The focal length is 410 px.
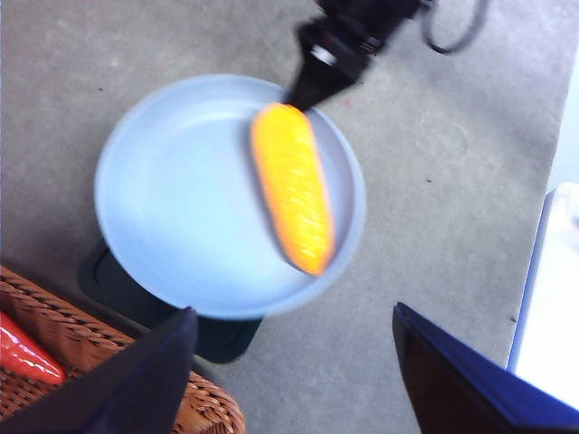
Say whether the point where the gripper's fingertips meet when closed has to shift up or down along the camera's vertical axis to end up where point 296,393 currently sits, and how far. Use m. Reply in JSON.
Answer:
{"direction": "down", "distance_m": 0.123}

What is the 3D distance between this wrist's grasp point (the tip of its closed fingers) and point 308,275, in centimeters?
21.2

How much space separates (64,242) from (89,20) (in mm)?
290

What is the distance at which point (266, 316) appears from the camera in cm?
37.6

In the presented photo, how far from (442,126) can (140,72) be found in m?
0.36

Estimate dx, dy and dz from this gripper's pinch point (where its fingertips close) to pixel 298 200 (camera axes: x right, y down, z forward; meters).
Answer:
(0.000, -0.043, 0.185)

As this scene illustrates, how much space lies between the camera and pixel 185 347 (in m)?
0.11

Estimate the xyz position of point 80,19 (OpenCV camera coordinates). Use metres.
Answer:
(-0.261, -0.240, 0.500)

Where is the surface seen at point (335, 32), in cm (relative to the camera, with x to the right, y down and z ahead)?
(2.9, -14.1, 31.3)

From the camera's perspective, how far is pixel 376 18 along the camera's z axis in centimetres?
31.2

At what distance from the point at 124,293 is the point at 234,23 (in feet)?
1.19

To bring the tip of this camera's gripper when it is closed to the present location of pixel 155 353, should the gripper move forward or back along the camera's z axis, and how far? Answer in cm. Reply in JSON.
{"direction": "back", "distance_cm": 3.0}

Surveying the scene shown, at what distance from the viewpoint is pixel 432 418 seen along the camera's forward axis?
0.10m

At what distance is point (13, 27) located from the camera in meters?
0.48

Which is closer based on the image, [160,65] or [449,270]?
[449,270]

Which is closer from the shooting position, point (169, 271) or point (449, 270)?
point (169, 271)

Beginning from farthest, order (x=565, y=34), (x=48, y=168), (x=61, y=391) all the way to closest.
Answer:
(x=565, y=34), (x=48, y=168), (x=61, y=391)

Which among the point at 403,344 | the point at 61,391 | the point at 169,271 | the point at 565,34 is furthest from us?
the point at 565,34

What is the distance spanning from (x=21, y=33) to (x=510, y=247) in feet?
1.99

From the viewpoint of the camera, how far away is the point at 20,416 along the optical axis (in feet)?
0.23

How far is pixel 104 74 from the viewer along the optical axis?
1.544 ft

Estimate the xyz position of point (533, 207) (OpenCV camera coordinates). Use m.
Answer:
(0.268, -0.011, 0.468)

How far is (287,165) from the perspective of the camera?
0.31 m

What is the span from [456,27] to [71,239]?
55.4 centimetres

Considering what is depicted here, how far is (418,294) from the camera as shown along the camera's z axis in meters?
0.41

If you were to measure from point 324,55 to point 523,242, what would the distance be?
304 mm

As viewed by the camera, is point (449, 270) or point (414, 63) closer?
point (449, 270)
